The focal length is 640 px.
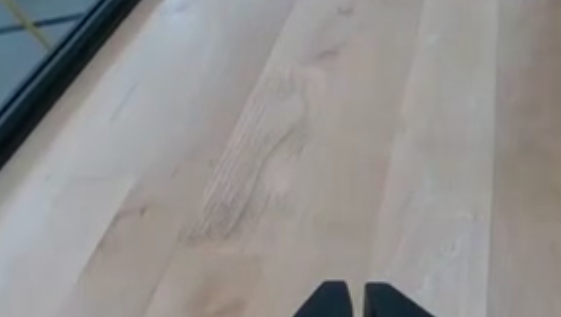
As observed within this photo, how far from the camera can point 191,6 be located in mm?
514

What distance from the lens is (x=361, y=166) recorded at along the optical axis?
0.300 metres

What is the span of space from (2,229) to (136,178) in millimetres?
80

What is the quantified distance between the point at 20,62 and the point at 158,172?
2.523 metres

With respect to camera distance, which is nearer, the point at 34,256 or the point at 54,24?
the point at 34,256

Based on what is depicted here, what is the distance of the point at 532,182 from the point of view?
0.845 feet

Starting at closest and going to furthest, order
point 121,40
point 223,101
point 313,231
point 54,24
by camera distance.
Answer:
point 313,231 → point 223,101 → point 121,40 → point 54,24

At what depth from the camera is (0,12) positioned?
10.441ft

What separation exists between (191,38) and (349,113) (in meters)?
0.178

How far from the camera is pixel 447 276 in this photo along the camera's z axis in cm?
23.5

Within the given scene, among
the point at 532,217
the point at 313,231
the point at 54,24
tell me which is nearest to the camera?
the point at 532,217

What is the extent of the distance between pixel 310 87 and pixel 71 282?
165 mm

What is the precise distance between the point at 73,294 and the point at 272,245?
98 millimetres

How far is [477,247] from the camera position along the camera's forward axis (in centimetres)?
24.1

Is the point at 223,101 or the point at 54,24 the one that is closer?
the point at 223,101

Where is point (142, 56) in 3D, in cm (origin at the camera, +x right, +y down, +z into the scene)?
(-9.9, -7.3, 47.1)

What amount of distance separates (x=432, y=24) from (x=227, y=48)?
138 mm

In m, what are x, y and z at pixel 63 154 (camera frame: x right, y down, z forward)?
(-0.133, -0.002, 0.399)

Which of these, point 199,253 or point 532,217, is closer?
point 532,217

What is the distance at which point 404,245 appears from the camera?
0.831 feet

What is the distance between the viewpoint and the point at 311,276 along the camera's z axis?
0.257m

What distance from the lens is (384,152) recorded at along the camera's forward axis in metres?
0.303

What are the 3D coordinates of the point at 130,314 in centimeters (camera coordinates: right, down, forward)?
(-6.5, 6.7, 27.4)
